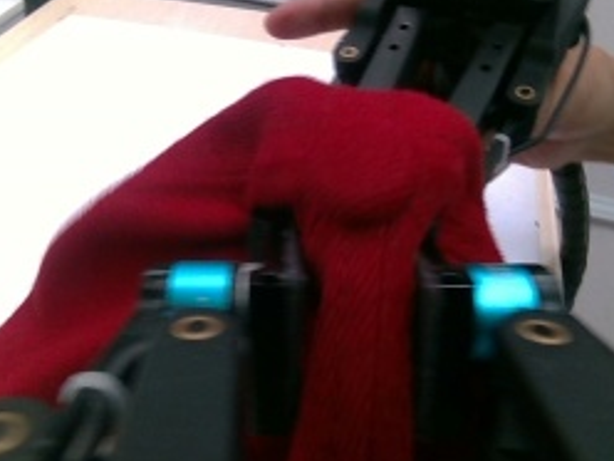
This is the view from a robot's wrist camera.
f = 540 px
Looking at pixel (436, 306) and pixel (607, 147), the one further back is pixel (607, 147).
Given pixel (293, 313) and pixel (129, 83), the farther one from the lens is pixel (129, 83).
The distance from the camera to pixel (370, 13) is nineteen centimetres.
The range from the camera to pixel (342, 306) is eight centimetres.
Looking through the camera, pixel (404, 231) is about nine centimetres away.
